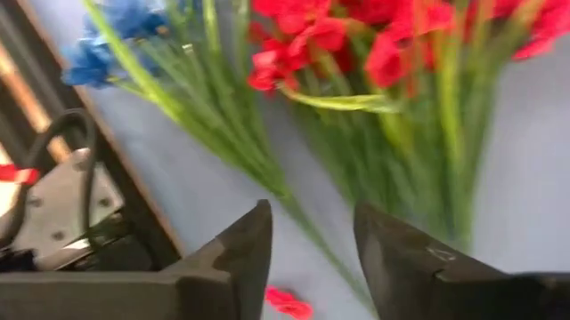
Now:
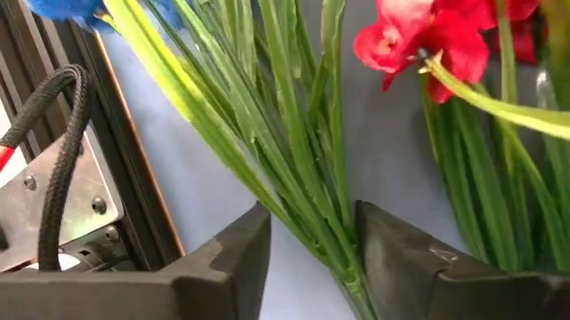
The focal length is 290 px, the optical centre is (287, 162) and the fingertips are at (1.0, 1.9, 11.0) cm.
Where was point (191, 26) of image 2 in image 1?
[169, 76]
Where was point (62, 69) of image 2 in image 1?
[66, 112]
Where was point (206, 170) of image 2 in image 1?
[178, 164]
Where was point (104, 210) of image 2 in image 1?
[107, 203]
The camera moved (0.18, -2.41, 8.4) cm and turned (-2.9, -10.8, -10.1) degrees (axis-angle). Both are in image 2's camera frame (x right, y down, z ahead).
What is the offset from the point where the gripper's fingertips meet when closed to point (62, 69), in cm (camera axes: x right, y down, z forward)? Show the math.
Same point in image 1: (66, 112)
Lens distortion: small
Corrected for the turn = (66, 112) rotated by (2.9, 10.8, 10.1) degrees = (152, 73)
Disparity in x = 152 - 62 = 90 px
Pixels from centre = 152 - 287 = -135 px
Depth = (focal length · move right - pixels from centre · move ahead) / disparity = (290 · 0.18 - (-135) · 8.4) / 90 = (52.2 - (-1134)) / 90 = 1186.2 / 90 = 13.2 cm
Right of the camera ≈ -10.4 cm
Down from the camera ≈ -4.3 cm
Offset = (right, down, depth) - fingertips = (-10.4, -4.3, 13.2) - (1.0, 1.9, 11.0) = (-11.4, -6.2, 2.2) cm
Between the fingers? no
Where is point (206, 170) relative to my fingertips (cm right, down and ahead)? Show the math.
Same point in image 1: (178, 164)
Lens distortion: small
Corrected for the turn = (178, 164) rotated by (2.9, 10.8, 10.1) degrees = (239, 136)
Disparity in y = 136 - 170 = -34 px
Pixels from centre = 136 - 162 = -26 px
Depth = (focal length · move down - pixels from centre · move ahead) / disparity = (290 · (-2.41) - (-26) · 8.4) / (-34) = (-698.9 - (-218.4)) / (-34) = -480.5 / (-34) = 14.1 cm
Right of the camera = (x - centre x) · depth / focal length = (206 - 287) · 14.1 / 290 = -3.9 cm
Down from the camera = (y - centre y) · depth / focal length = (170 - 162) · 14.1 / 290 = 0.4 cm
Offset = (right, down, depth) - fingertips = (-3.9, 0.4, 14.1) - (1.0, 1.9, 11.0) = (-4.9, -1.5, 3.1) cm
Between the fingers? no
